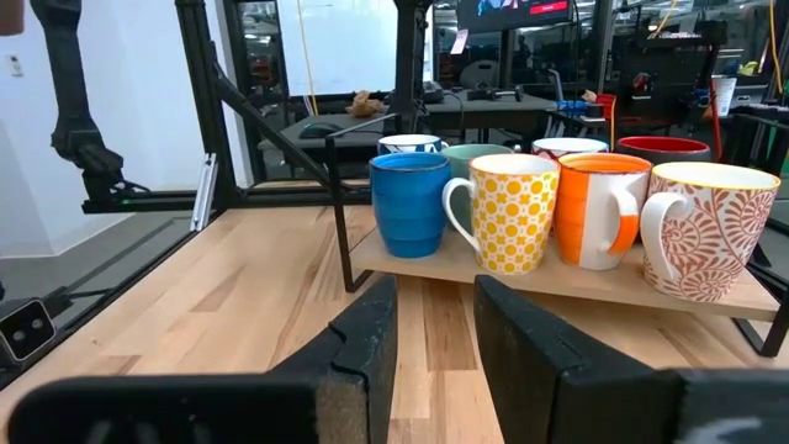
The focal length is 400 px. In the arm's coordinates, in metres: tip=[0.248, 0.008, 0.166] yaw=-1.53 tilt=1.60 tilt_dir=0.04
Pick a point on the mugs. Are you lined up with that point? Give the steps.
Mugs: at (518, 211)
Spot straight below the gripper: below the image
Offset right in the image ≈ 0.093 m
Offset up in the image ≈ 0.247 m
Image right, in the arm's axes = (cos(yaw), sin(yaw)) = (cos(-1.53), sin(-1.53)) = (0.041, -0.999)
Image up, in the arm's axes = (-sin(yaw), cos(yaw)) = (0.999, 0.041)
Move = offset right × image right + offset up × image up = 0.093 × (0.041, -0.999) + 0.247 × (0.999, 0.041) = (0.251, -0.083) m
Goal = tip + move = (0.248, 0.008) + (0.251, -0.083) = (0.499, -0.075) m
Length of the move = √(0.251² + (-0.083)²) = 0.264 m
Lined up (within 0.02 m)? 0.264 ≥ 0.02, so no
